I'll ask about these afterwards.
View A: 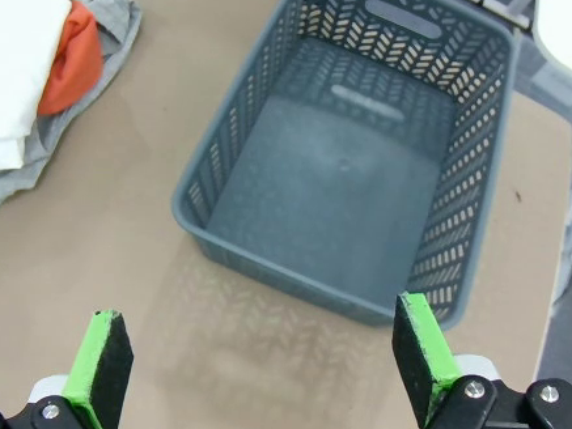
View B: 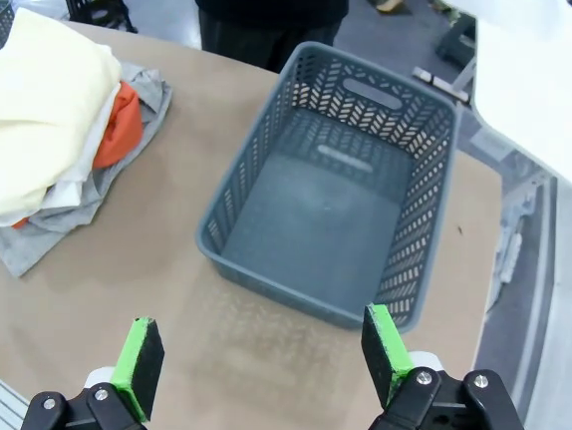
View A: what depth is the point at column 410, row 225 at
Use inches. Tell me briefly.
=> Roughly 18.3 inches.
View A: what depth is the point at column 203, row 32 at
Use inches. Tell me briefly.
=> Roughly 20.1 inches from the viewpoint.
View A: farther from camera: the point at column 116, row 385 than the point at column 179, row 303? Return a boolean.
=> false
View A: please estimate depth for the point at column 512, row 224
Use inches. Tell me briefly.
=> It's 18.9 inches away.
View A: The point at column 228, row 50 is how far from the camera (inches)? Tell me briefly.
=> I'd estimate 19.9 inches.
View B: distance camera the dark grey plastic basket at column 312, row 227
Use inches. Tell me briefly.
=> Looks like 18.2 inches.
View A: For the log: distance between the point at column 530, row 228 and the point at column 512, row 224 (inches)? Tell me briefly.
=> Close to 1.0 inches.
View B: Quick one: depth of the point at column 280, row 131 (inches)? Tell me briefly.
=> Maybe 19.9 inches.
